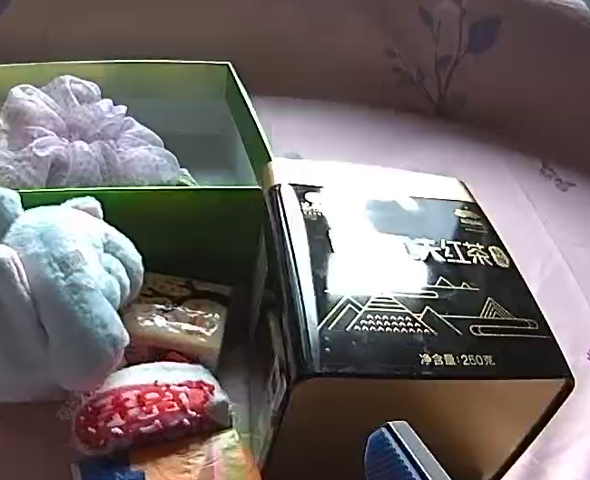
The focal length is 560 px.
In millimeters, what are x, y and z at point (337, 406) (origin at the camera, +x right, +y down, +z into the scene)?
(17, 59, 196)

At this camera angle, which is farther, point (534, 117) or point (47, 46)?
point (534, 117)

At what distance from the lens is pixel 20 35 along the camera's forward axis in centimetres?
58.6

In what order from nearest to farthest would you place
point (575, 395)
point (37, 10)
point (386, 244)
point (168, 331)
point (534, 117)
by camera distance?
point (386, 244)
point (168, 331)
point (575, 395)
point (37, 10)
point (534, 117)

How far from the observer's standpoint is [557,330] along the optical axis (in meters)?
0.39

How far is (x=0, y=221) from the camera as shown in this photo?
217 mm

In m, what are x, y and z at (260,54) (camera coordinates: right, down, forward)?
(-0.034, -0.215, 0.628)

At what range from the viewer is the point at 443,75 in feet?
2.13

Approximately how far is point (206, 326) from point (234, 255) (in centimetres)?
6.3

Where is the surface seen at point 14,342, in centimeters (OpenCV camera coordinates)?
(-11.1, 4.1, 20.1)

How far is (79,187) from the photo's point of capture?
299mm

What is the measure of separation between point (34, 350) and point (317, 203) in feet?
0.48

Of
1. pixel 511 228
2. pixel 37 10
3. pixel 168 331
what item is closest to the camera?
pixel 168 331

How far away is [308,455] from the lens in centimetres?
21.4

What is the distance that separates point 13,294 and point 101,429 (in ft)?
0.22

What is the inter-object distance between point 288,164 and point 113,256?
10.8cm

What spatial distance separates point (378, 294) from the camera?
223mm

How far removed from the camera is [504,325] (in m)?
0.22

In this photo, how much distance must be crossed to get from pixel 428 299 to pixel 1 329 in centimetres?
17.4

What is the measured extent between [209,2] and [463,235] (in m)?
0.47

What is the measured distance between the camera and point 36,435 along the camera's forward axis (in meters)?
0.23

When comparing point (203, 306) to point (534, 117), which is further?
point (534, 117)

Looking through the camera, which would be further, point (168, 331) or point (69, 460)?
point (168, 331)
